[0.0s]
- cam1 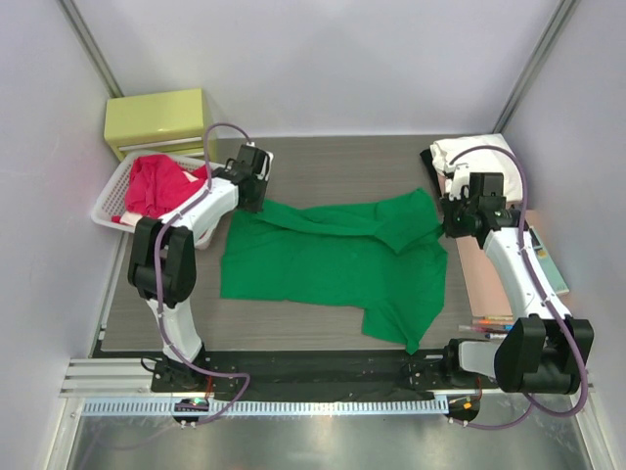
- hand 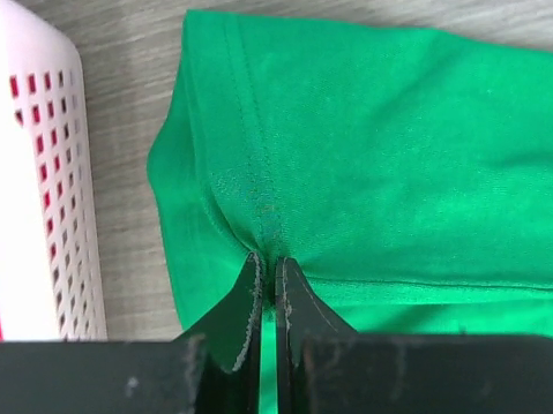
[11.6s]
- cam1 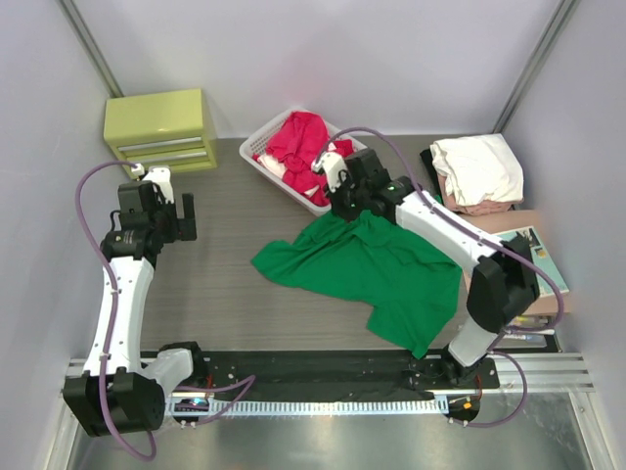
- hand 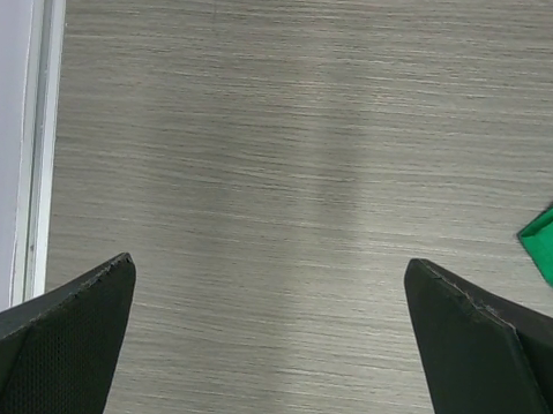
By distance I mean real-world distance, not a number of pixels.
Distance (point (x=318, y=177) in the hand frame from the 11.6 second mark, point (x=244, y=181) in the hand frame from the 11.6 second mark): 2 in
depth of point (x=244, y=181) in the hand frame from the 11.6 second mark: 14 in
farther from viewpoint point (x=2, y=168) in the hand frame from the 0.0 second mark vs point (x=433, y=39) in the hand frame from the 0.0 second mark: point (x=433, y=39) in the hand frame from the 0.0 second mark
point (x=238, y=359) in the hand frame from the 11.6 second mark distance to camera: 14 in
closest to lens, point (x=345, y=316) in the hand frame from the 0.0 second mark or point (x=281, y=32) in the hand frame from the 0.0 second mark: point (x=281, y=32) in the hand frame from the 0.0 second mark
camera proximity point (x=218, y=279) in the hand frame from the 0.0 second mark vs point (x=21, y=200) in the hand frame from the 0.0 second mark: point (x=21, y=200) in the hand frame from the 0.0 second mark
